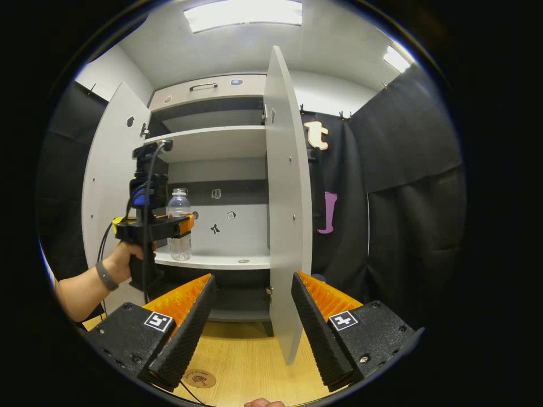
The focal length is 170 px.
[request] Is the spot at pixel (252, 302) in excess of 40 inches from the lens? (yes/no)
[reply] no
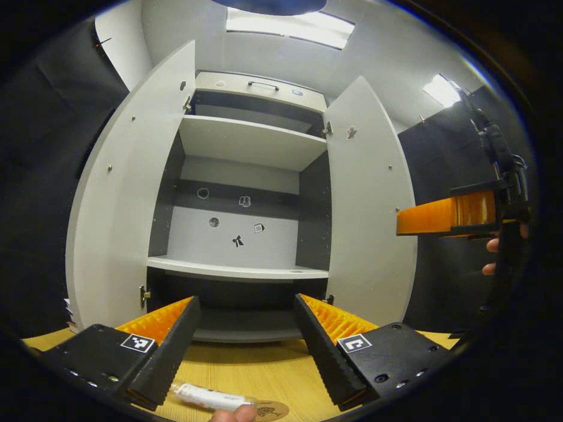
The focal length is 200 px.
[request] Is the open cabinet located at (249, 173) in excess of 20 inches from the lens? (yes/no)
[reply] yes
